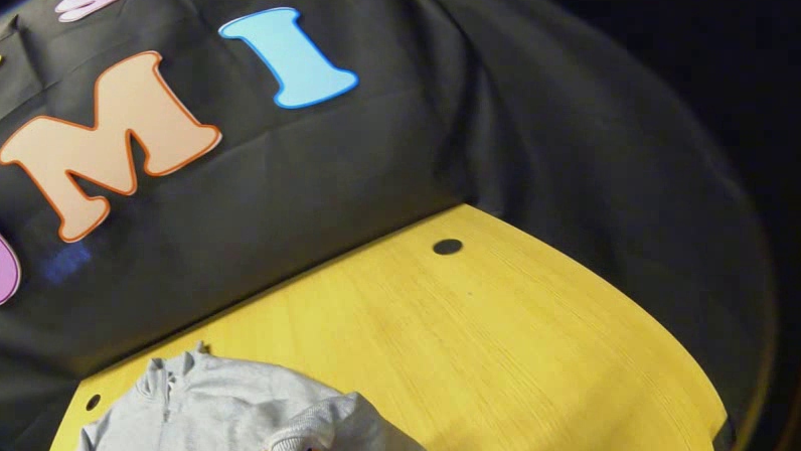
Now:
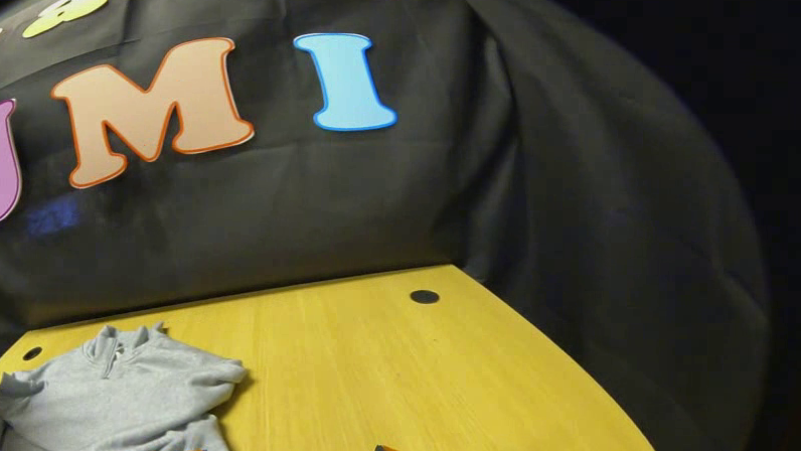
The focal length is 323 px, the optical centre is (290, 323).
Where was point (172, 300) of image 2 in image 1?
[206, 314]
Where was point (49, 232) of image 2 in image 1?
[63, 288]
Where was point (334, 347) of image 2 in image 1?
[374, 326]
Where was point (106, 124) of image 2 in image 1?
[69, 173]
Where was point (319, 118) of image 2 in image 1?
[280, 99]
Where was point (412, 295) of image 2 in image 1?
[434, 248]
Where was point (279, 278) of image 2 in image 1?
[300, 265]
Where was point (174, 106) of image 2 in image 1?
[129, 133]
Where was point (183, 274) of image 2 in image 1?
[207, 287]
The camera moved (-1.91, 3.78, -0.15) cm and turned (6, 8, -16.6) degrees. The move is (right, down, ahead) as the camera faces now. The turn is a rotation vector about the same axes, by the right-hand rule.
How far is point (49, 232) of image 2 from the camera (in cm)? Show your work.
In image 1: (63, 288)
Lens distortion: too large to triangulate
Depth ~ 52.6 cm
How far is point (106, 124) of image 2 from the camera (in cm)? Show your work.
In image 1: (69, 173)
Lens distortion: too large to triangulate
Depth ~ 42.4 cm
